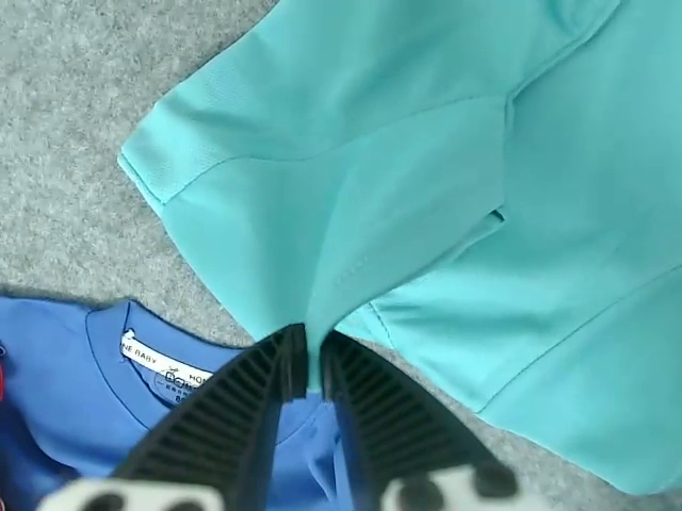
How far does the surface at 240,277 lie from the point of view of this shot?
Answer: 21.4 cm
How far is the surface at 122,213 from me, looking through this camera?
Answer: 24.1 cm
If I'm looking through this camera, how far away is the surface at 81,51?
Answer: 22.7 cm
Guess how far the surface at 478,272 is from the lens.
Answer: 19.4 cm
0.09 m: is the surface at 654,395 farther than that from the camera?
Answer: Yes
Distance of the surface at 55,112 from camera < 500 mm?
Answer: Yes
